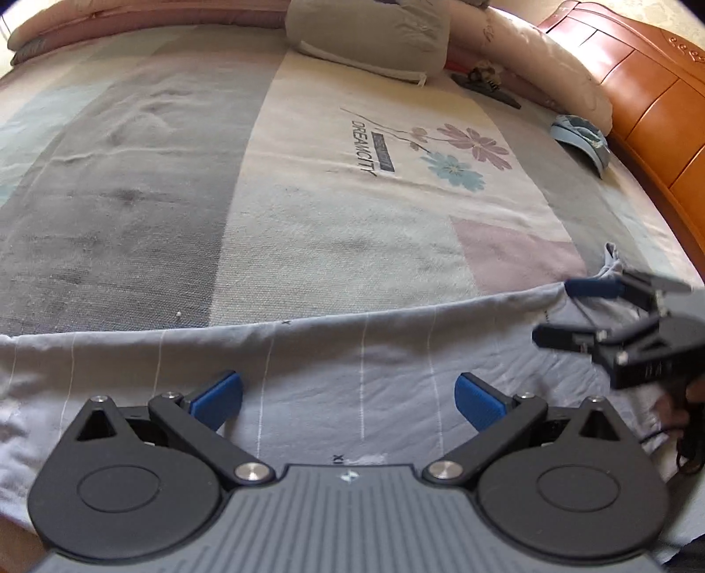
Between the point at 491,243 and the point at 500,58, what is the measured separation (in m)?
0.701

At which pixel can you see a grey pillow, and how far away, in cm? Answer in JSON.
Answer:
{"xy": [375, 35], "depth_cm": 40.9}

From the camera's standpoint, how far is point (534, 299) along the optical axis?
0.222 metres

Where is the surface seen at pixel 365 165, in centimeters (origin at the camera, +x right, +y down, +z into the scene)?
(1.4, -11.6, 27.2)

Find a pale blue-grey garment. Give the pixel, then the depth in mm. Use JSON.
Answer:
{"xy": [352, 366], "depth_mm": 164}

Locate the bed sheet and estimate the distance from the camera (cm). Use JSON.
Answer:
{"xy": [308, 198], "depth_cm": 22.8}

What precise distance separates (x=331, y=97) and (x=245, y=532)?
16.34 inches

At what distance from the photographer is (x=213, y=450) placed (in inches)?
2.66

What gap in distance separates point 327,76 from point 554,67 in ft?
2.338

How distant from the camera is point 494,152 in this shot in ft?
1.248

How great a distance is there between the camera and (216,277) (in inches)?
6.90

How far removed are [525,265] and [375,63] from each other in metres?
0.411

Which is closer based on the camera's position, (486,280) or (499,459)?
(499,459)

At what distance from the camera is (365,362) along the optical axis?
0.545ft

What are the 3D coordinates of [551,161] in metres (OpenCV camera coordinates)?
(0.338, -0.227, 0.438)

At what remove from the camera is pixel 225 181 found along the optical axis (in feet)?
0.714

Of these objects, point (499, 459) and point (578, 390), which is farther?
point (578, 390)

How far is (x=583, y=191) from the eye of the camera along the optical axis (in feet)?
1.367

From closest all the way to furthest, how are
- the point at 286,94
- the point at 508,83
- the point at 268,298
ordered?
the point at 268,298, the point at 286,94, the point at 508,83

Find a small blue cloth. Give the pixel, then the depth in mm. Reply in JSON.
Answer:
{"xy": [581, 136], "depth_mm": 521}

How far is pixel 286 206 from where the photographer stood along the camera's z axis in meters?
0.218
